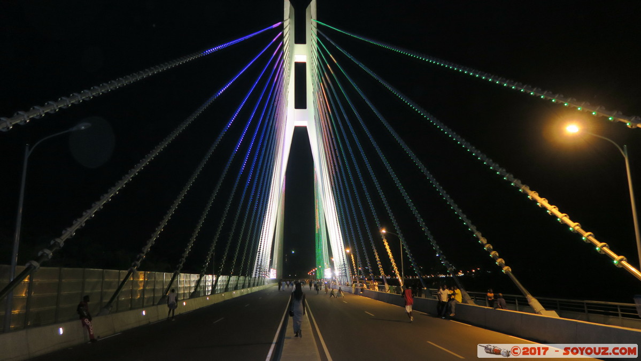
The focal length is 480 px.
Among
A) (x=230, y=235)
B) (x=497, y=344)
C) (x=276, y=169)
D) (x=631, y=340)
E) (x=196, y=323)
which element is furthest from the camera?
(x=276, y=169)

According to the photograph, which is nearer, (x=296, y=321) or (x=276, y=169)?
(x=296, y=321)

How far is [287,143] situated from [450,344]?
45252 millimetres

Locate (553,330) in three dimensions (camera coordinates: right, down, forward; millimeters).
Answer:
(6438, 4135, 13344)

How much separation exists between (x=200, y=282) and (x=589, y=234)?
28380 mm

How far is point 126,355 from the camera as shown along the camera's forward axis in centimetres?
1174

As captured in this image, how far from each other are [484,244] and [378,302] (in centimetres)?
1805

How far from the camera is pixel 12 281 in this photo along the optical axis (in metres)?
12.7

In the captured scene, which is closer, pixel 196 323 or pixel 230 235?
pixel 196 323

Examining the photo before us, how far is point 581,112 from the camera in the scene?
15523mm

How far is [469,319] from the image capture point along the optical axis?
20000mm

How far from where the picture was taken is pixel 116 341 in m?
14.8

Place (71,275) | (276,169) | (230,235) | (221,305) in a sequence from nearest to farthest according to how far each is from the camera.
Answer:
1. (71,275)
2. (221,305)
3. (230,235)
4. (276,169)

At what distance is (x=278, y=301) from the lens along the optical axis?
127 ft

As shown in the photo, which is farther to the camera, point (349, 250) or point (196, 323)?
point (349, 250)

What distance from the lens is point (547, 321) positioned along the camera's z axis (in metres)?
13.8

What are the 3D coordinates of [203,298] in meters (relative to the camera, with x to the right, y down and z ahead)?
(-8.25, 8.32, 34.19)

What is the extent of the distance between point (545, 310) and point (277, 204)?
196ft

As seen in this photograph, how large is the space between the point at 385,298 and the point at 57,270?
25.8 m

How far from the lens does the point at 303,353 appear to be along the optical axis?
1024 centimetres

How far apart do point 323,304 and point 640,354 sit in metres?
25.4

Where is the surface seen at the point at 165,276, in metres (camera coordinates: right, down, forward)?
(-9.18, 5.70, 28.61)

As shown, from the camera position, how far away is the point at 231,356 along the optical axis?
10953 millimetres
